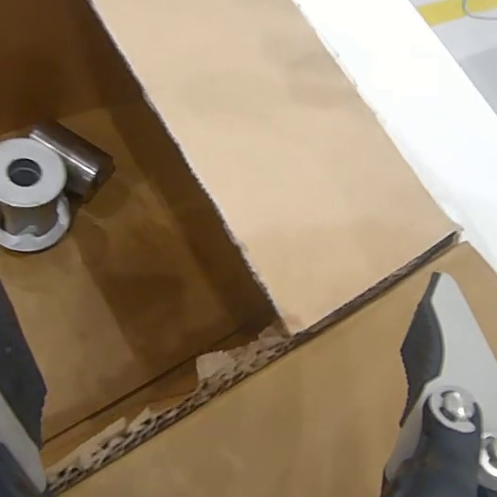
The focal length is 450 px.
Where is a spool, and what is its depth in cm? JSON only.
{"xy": [26, 208], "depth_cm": 26.2}
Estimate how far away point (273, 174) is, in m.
0.20
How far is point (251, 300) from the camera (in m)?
0.34
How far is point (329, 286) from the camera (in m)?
0.18
